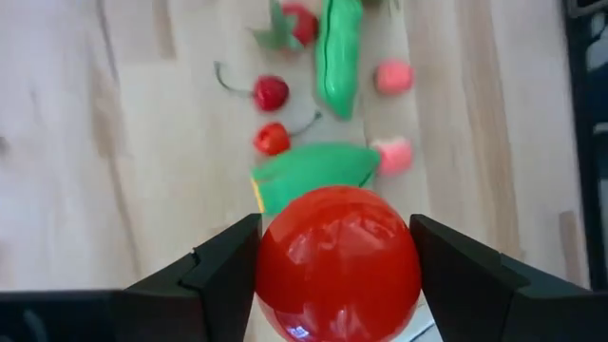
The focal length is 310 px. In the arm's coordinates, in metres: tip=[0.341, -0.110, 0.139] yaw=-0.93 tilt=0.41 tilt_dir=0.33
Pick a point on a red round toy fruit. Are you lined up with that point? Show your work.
Red round toy fruit: pixel (337, 261)
Spot straight below the gripper: (335, 229)
Gap right in the picture ≈ -0.006 m
Gap up in the picture ≈ -0.004 m
Picture right, in the arm's axes = (cos(yaw), sin(yaw)) = (cos(-0.93), sin(-0.93)) = (0.598, -0.802)
Picture up, in the arm's axes = (-sin(yaw), cos(yaw)) = (0.802, 0.598)
Move = gap right * picture right + gap up * picture up = -0.006 * (0.598, -0.802) + (-0.004) * (0.802, 0.598) = (-0.007, 0.002) m
New position = tip + move = (0.341, -0.110) + (-0.007, 0.002) = (0.334, -0.108) m
Length of the move = sqrt((-0.007)^2 + 0.002^2) = 0.007 m
Lined up (within 0.02 m)? 0.007 < 0.02, so yes
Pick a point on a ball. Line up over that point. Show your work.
Ball: pixel (275, 266)
Spot straight below the gripper: (335, 229)
Gap right in the picture ≈ -0.022 m
Gap up in the picture ≈ -0.007 m
Picture right, in the arm's axes = (cos(yaw), sin(yaw)) = (cos(-0.93), sin(-0.93)) = (0.598, -0.802)
Picture up, in the arm's axes = (-sin(yaw), cos(yaw)) = (0.802, 0.598)
Move = gap right * picture right + gap up * picture up = -0.022 * (0.598, -0.802) + (-0.007) * (0.802, 0.598) = (-0.019, 0.013) m
New position = tip + move = (0.341, -0.110) + (-0.019, 0.013) = (0.322, -0.097) m
Length of the move = sqrt((-0.019)^2 + 0.013^2) = 0.023 m
Already lined up (within 0.02 m)? 0.023 >= 0.02, so no
